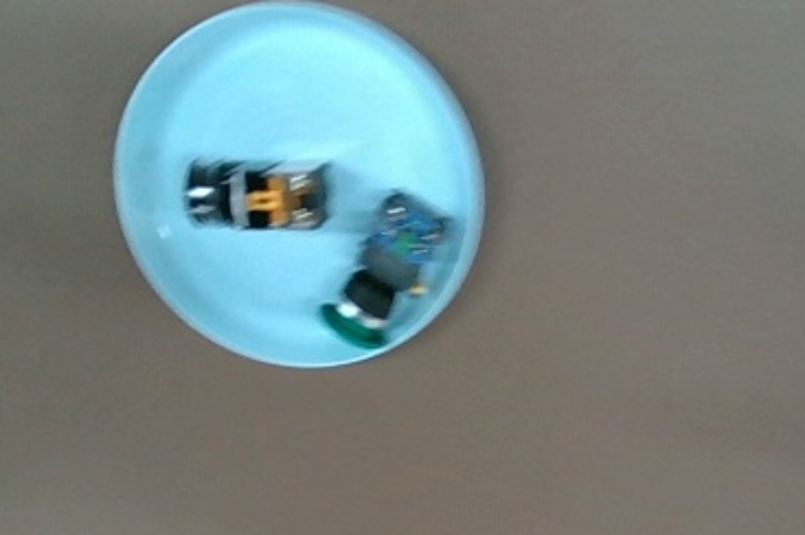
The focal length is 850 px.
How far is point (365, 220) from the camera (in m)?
0.444
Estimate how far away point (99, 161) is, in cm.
44.6
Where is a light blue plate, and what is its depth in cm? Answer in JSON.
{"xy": [270, 80], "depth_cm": 42.1}
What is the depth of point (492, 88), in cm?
41.6
